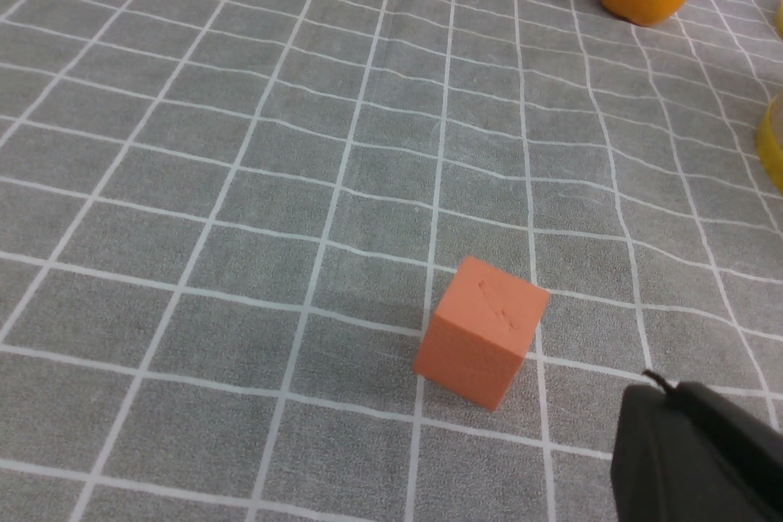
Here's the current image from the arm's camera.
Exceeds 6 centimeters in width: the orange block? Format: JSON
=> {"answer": false}
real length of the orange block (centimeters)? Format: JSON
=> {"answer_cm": 4.7}
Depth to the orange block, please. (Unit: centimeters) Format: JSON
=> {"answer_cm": 21.7}
